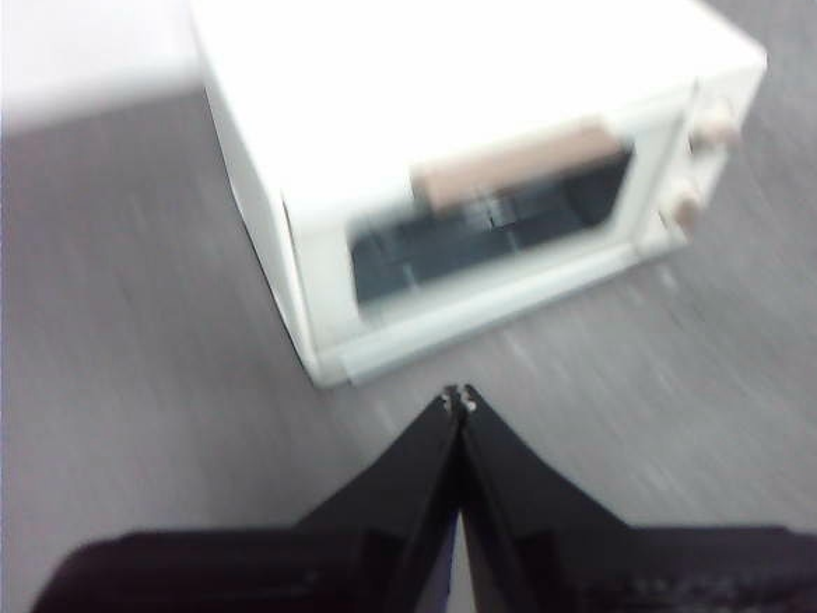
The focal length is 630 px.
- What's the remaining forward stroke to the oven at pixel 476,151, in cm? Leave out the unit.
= 27.7
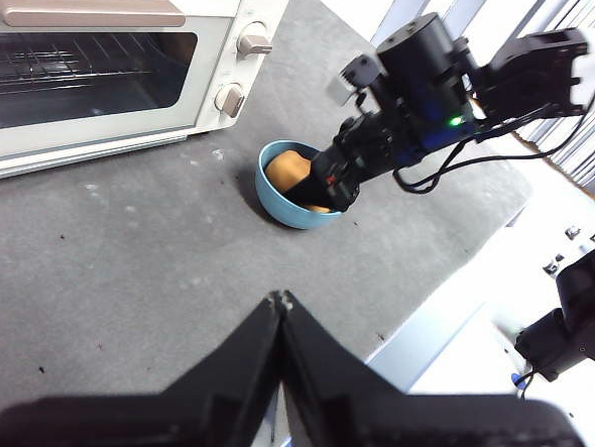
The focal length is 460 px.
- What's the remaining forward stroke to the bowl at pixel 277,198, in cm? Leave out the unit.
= 36.3
